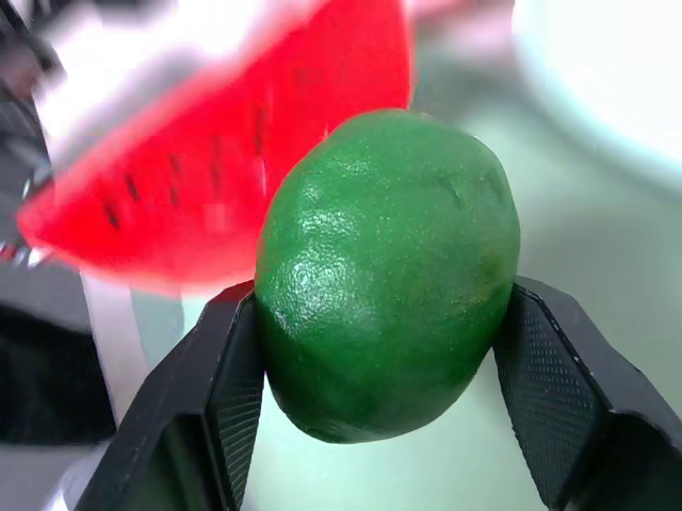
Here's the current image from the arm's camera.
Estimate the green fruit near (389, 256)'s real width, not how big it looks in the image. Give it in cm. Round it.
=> 5 centimetres
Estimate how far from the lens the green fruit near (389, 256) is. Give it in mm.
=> 70 millimetres
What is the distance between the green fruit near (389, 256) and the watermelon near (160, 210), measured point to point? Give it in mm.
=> 107 millimetres
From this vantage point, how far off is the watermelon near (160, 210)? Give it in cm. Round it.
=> 15 centimetres
